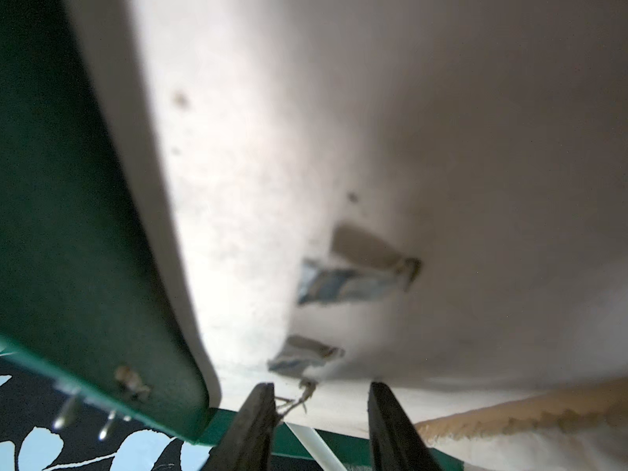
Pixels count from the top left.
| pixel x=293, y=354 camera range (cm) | 7.3 |
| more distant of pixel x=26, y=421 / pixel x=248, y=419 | pixel x=26, y=421 |
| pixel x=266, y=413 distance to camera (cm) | 8.0 |
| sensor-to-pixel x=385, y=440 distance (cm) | 7.0 |
